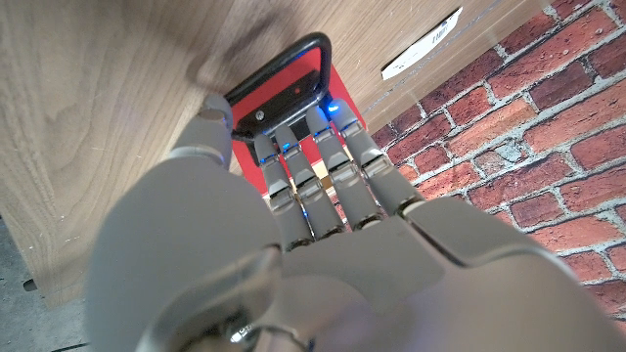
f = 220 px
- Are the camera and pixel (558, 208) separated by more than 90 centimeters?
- no
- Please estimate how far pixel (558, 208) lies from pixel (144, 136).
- 80.0 centimeters
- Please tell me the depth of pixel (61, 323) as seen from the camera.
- 44.8 centimeters
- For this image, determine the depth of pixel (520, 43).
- 49.3 centimeters
